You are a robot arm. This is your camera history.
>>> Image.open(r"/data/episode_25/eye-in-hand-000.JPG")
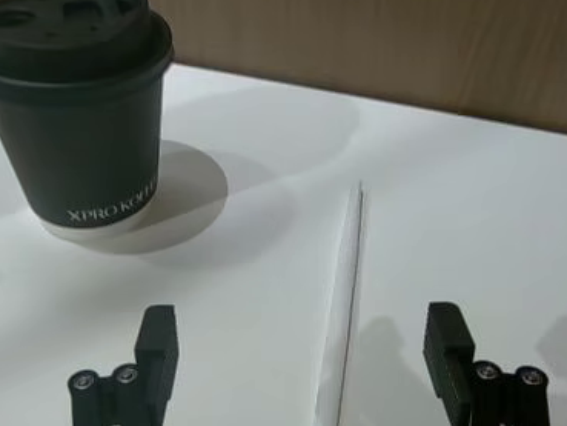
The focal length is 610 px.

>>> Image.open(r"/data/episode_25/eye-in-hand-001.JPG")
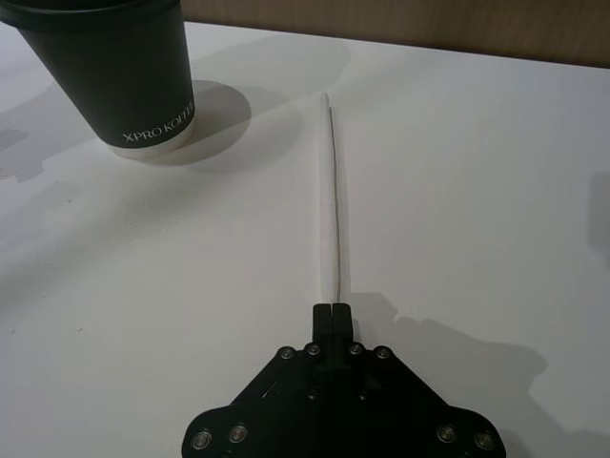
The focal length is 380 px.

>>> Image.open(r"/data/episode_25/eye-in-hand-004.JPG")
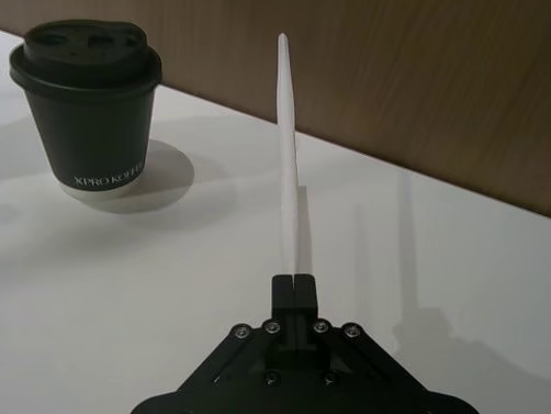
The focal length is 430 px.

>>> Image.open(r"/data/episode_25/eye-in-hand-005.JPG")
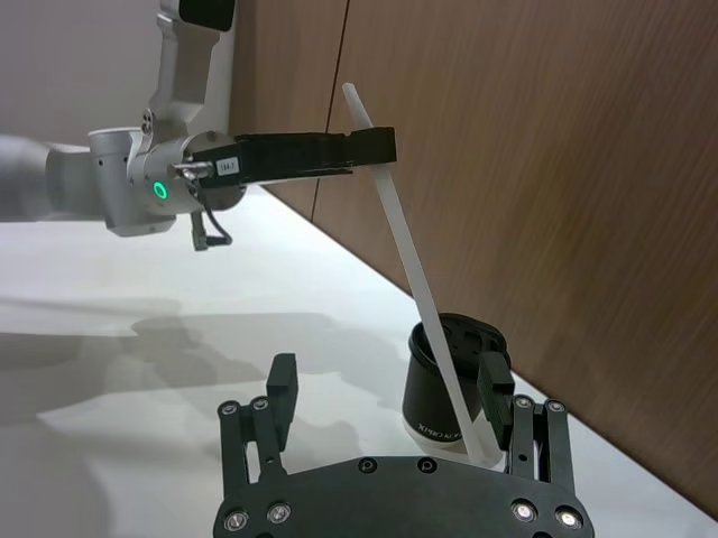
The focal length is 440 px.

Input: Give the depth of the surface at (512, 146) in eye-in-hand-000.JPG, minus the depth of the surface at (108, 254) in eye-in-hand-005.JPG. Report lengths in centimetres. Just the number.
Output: -20.4
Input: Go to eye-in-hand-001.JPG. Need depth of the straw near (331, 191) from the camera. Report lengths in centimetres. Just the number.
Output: 23.1
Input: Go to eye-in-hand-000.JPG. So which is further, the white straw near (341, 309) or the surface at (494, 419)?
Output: white straw near (341, 309)
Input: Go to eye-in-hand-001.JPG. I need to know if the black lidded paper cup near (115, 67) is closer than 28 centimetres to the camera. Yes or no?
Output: Yes
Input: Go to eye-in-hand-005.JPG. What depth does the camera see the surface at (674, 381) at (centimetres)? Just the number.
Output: 40.4
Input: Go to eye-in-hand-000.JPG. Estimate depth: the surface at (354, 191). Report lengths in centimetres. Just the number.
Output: 34.3
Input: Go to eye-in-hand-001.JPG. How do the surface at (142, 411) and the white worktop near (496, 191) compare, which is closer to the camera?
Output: surface at (142, 411)
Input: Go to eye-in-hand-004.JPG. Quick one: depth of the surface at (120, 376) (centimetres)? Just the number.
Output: 22.2
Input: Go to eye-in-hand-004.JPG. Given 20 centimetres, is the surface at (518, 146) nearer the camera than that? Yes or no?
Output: No
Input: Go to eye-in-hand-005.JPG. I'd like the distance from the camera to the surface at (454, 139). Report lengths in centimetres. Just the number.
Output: 54.2
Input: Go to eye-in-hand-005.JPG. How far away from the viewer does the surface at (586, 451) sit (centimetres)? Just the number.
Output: 44.0
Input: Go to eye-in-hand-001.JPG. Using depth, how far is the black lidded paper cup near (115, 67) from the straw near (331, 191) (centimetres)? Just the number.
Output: 13.2
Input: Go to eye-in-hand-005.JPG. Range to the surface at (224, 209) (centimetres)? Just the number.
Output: 31.8
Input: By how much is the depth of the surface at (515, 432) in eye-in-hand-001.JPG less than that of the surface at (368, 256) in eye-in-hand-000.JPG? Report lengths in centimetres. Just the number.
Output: 15.3
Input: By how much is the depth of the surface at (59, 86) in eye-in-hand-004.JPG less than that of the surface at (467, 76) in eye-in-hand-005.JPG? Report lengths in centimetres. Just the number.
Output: 28.2
